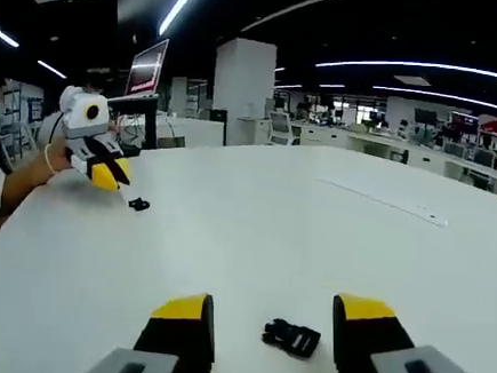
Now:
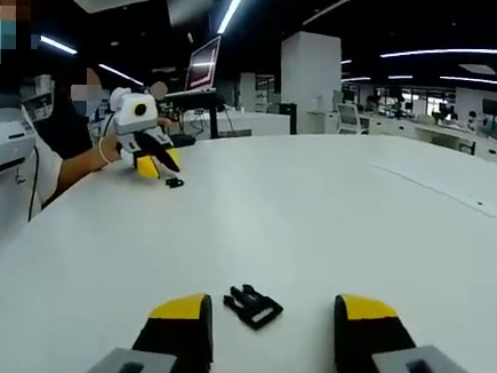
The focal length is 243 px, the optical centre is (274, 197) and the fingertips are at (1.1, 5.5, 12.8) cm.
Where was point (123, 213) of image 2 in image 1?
[83, 230]
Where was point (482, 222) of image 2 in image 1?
[434, 232]
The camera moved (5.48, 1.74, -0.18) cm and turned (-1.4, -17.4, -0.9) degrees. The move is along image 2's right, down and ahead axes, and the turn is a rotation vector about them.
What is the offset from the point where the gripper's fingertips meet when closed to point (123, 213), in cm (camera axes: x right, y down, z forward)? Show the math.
Same point in image 1: (83, 230)
Lens distortion: too large to triangulate
Depth by eye ~ 25.0 cm
Right of the camera ~ -18.0 cm
Down from the camera ~ 1.9 cm
Offset = (right, down, depth) - fingertips = (-18.0, 1.9, 25.0) - (1.1, 5.5, 12.8) = (-19.1, -3.6, 12.2) cm
Between the fingers? no
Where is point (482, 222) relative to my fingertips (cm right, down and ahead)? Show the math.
Same point in image 1: (434, 232)
Lens distortion: too large to triangulate
Depth by eye ~ 21.8 cm
Right of the camera ~ 25.8 cm
Down from the camera ~ 3.1 cm
Offset = (right, down, depth) - fingertips = (25.8, 3.1, 21.8) - (1.1, 5.5, 12.8) = (24.7, -2.4, 9.0) cm
Between the fingers? no
